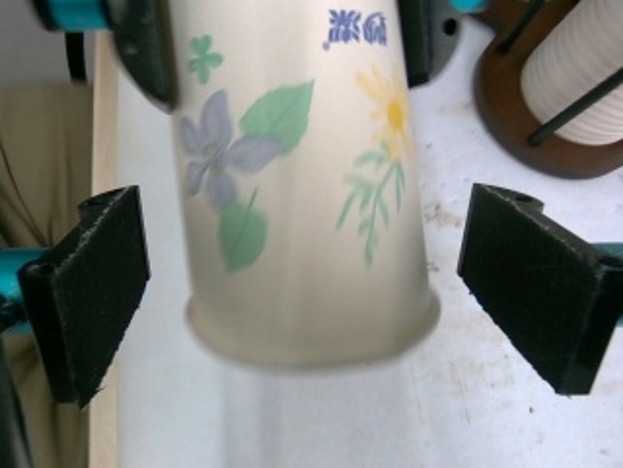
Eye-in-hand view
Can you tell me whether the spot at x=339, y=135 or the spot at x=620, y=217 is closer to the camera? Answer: The spot at x=339, y=135
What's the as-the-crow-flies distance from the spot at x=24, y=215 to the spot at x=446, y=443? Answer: 31.7 cm
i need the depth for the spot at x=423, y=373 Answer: 21.5 cm
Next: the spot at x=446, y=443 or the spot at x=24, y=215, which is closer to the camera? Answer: The spot at x=446, y=443
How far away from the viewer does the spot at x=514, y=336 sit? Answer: 9.2 cm
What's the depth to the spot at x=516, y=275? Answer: 9.1 cm
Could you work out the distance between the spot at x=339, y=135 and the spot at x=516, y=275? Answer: 4.9 cm
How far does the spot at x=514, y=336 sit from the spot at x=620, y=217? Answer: 22.0 cm
